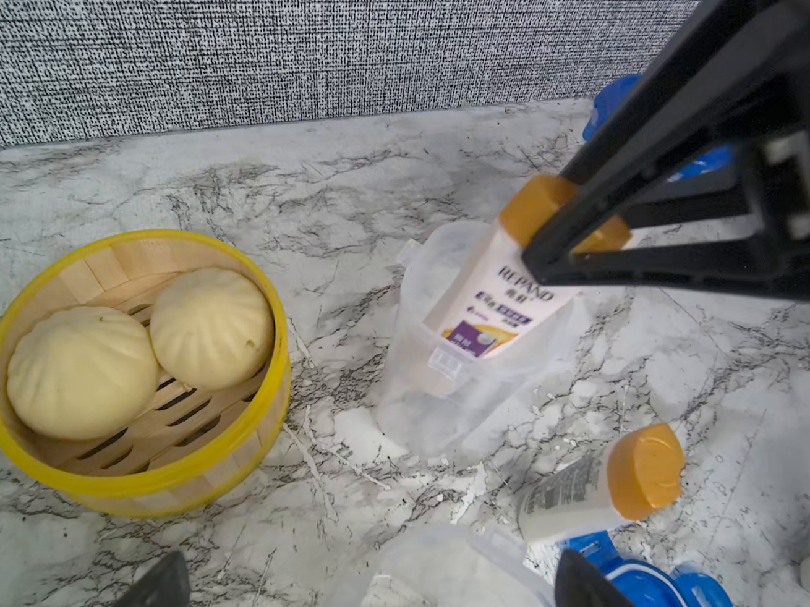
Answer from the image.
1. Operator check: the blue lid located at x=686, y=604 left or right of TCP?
Right, as far as I can tell.
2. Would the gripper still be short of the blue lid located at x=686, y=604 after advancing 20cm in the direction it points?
Nope
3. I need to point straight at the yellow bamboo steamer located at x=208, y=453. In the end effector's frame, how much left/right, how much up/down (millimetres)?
You'd move 79mm left and 58mm down.
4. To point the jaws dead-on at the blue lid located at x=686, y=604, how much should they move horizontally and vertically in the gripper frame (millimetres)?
You'd move 198mm right and 165mm down.
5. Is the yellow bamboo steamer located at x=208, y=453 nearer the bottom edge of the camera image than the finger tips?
Nope.
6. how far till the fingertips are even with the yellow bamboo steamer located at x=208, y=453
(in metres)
About 0.100m.
